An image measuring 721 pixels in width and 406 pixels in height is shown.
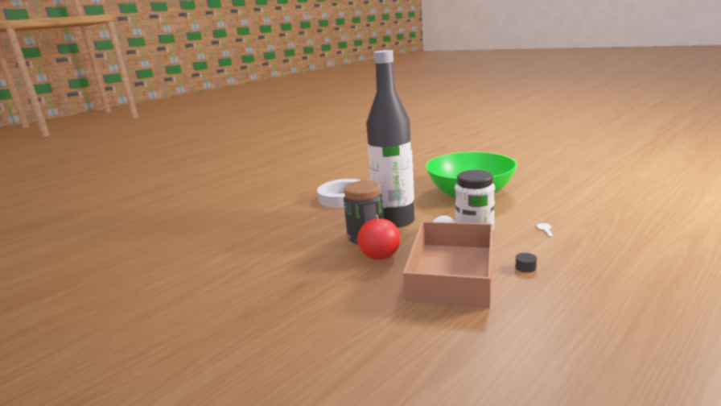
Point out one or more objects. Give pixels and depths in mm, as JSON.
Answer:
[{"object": "bowl", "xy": [470, 162], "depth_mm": 1023}, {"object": "bottle", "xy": [390, 145], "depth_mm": 785}, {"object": "jar", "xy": [361, 206], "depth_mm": 756}]

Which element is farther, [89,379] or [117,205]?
[117,205]

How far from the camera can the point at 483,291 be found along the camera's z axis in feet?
1.93

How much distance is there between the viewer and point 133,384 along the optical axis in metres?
0.52

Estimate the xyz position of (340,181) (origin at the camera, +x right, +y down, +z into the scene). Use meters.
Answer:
(-0.043, -0.047, 1.033)

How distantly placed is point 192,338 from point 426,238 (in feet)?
1.24

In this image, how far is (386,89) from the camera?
0.77 m

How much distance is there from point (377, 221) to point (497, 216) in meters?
0.26

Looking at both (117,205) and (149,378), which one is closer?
(149,378)

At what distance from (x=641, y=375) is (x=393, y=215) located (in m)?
0.45

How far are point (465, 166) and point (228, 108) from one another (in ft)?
5.12

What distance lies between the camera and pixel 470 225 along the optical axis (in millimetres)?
731

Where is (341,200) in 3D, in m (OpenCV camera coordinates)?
(-0.038, -0.004, 0.950)

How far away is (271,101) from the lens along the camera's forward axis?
7.756 feet

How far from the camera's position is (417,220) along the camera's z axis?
86.5 centimetres

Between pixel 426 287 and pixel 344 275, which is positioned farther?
pixel 344 275

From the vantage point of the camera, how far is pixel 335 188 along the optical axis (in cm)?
103.3

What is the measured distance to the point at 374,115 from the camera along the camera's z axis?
78.3cm
